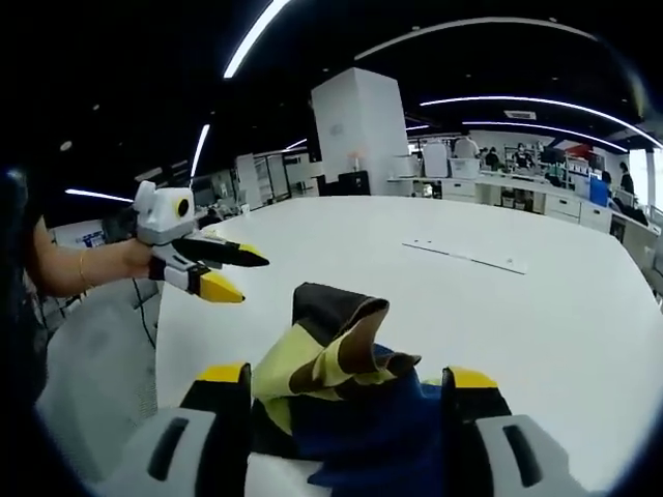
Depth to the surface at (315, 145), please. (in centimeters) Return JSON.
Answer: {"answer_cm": 301.0}
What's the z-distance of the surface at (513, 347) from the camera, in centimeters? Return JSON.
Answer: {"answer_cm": 18.3}
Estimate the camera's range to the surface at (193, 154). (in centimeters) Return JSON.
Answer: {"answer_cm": 392.5}
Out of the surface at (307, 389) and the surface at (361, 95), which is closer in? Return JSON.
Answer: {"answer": "surface at (307, 389)"}
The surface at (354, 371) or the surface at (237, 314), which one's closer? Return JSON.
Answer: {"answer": "surface at (354, 371)"}
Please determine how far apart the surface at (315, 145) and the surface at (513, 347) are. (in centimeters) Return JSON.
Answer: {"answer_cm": 351.2}
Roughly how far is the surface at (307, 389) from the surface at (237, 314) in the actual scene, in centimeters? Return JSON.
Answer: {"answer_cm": 26.9}
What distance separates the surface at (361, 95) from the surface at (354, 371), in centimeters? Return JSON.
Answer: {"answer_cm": 299.4}
